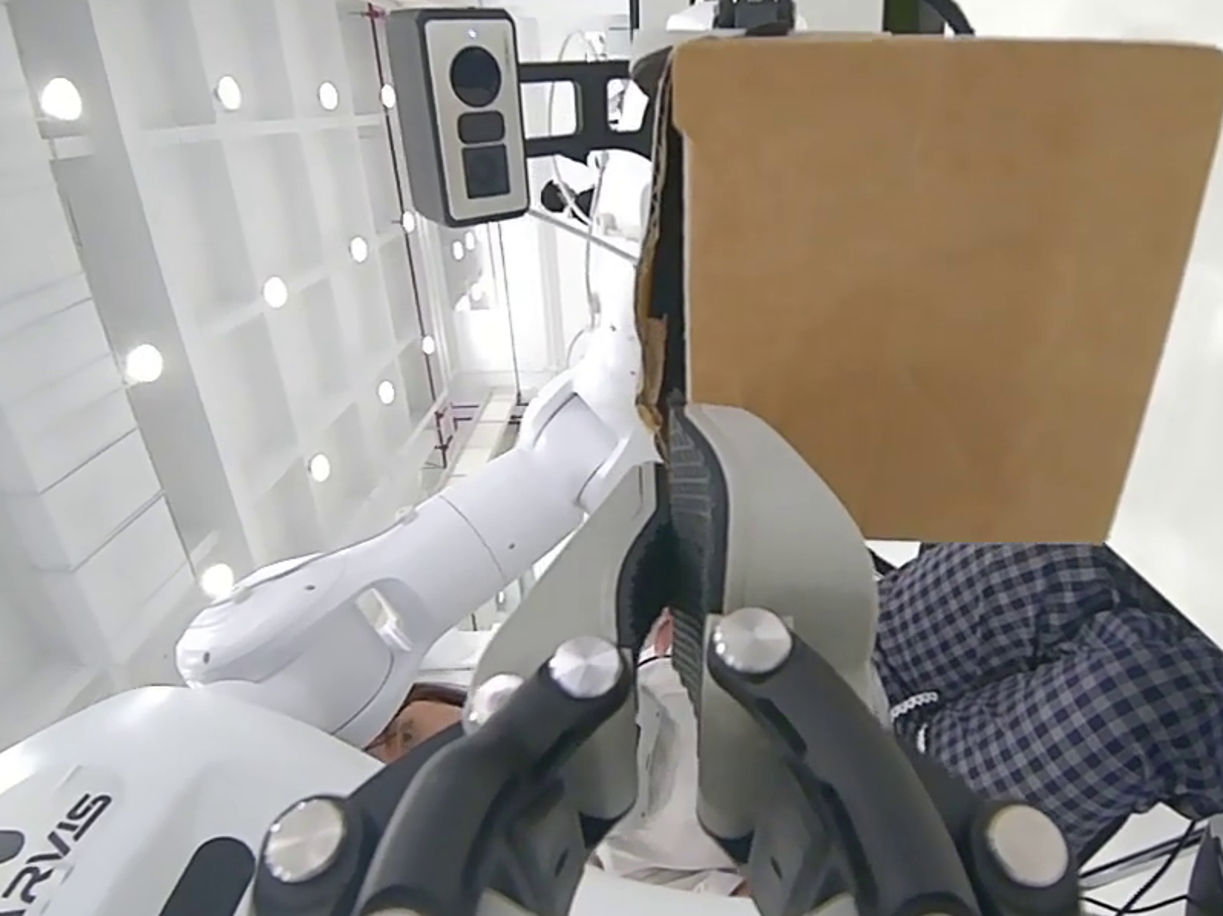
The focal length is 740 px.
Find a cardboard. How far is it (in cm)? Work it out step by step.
Pixel: (926, 255)
Edges: (640, 275), (1174, 297)
Size in pixels = √((1174 - 640)² + (297 - 275)²) = 534 px
Physical size ≈ 9.4 cm
Depth = focal length · physical size / size in pixels = 740 · 9.4 / 534 = 13.0 cm
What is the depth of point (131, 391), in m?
4.365
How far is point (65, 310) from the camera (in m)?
3.920
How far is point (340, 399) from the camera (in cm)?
606.2
